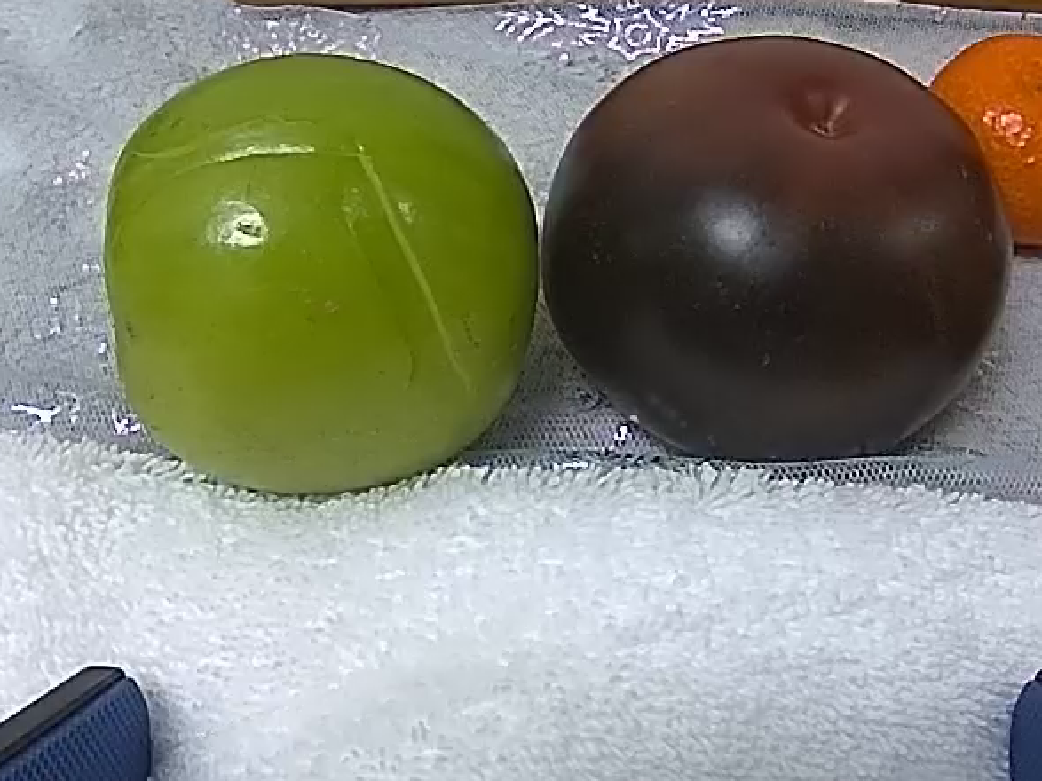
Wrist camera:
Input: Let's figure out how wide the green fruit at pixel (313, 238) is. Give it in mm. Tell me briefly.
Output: About 54 mm across.
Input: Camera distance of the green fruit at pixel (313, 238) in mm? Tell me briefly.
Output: Looks like 149 mm.
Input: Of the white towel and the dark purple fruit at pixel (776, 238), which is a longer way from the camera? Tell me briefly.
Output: That's the dark purple fruit.
